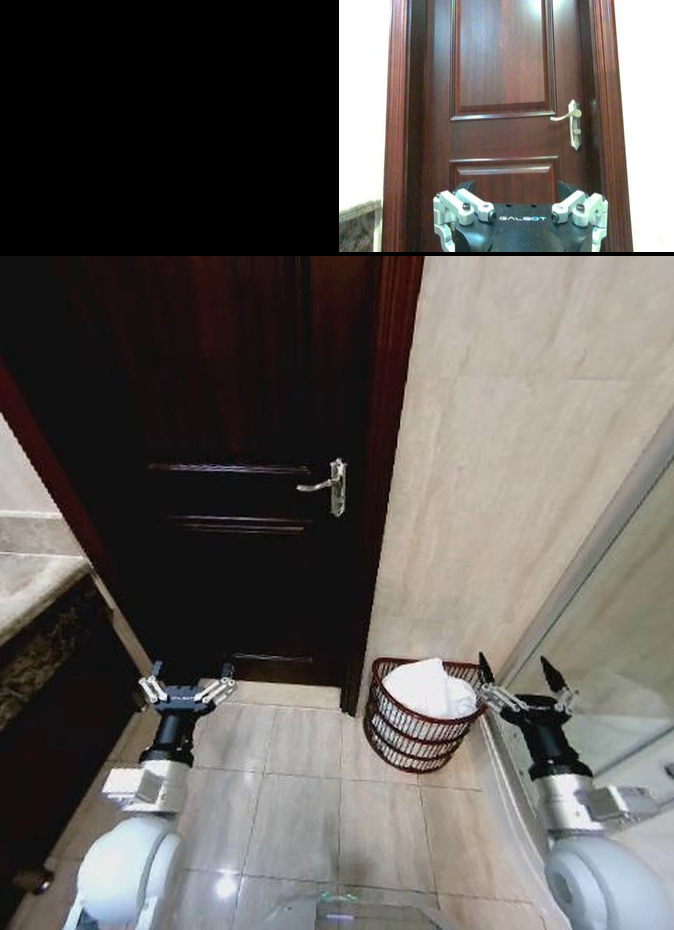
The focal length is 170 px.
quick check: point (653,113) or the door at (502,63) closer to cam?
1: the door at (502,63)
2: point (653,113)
2
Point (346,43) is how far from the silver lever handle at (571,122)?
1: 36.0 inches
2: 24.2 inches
1
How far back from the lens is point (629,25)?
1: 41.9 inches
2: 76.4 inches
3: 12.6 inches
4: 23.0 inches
4
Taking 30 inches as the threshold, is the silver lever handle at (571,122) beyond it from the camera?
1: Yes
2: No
2
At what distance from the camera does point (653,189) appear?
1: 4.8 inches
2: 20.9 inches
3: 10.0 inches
2
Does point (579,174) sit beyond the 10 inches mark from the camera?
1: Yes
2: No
1
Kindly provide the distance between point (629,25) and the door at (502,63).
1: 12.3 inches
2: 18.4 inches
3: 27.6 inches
2
